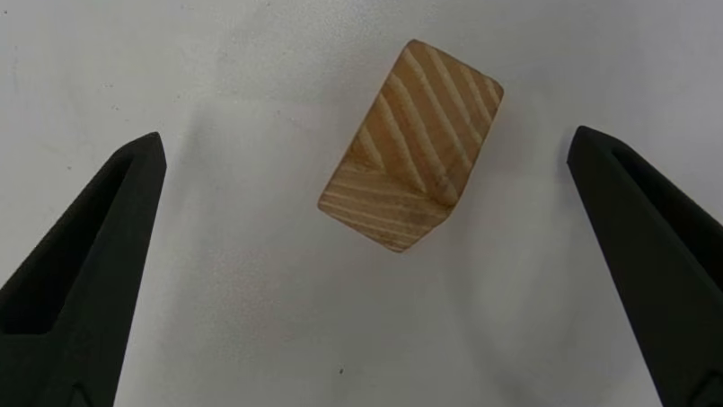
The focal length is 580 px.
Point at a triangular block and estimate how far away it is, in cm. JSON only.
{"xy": [413, 146], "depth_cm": 12.0}
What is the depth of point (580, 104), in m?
0.130
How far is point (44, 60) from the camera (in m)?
0.148
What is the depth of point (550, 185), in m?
0.136
